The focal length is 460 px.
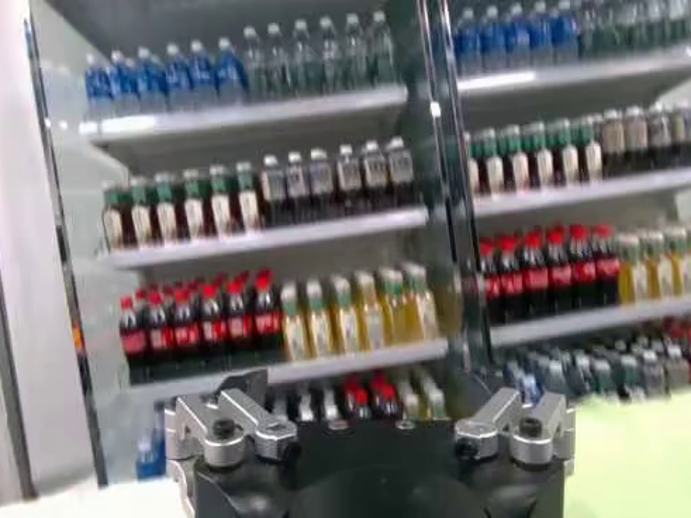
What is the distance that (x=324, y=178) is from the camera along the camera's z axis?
0.969 meters

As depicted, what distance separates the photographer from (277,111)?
99.4cm

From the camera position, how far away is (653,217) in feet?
4.147

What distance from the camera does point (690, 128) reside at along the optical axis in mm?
1061

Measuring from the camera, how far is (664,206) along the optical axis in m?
1.266

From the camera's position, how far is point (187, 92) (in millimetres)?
985

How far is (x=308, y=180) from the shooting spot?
38.18 inches

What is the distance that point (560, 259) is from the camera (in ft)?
3.233

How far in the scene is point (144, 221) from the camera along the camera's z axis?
95.2 centimetres
